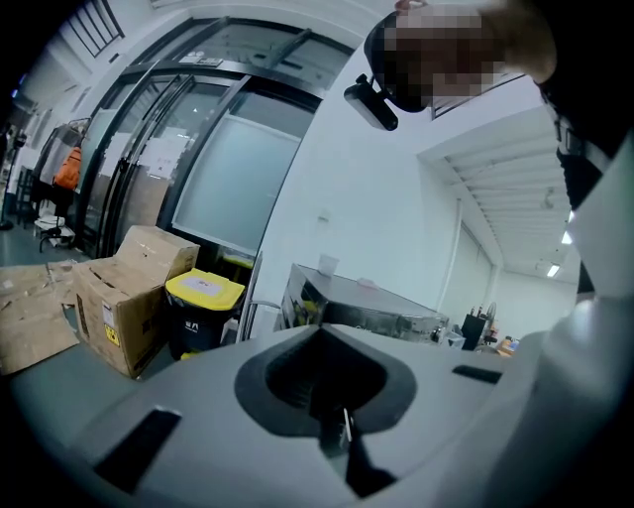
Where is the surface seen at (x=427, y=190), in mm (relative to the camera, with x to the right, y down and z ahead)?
(1216, -676, 1390)

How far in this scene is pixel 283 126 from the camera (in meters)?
1.209

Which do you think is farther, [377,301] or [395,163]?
[395,163]

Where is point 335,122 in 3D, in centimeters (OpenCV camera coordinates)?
(13.9, -107.4, 101.5)

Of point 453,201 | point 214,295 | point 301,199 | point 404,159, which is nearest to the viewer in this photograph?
point 214,295

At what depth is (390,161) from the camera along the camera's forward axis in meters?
1.203

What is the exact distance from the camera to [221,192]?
3.603 feet

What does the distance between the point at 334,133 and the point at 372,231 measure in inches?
34.37

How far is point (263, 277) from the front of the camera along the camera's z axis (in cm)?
96.3

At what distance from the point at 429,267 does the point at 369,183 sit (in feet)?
3.925

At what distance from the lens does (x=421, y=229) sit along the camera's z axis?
139.3cm

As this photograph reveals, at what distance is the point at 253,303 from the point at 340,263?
0.771m

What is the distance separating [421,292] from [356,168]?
149.1 centimetres

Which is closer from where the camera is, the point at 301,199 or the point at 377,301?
the point at 377,301

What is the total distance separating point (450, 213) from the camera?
1583 millimetres

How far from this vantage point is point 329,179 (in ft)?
3.449

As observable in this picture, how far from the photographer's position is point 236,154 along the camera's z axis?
3.593 ft

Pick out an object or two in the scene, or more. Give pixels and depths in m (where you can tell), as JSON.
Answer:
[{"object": "metal cabinet", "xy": [367, 309], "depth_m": 0.300}, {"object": "yellow-lidded bin", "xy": [203, 309], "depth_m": 0.573}, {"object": "cardboard box", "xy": [124, 299]}]
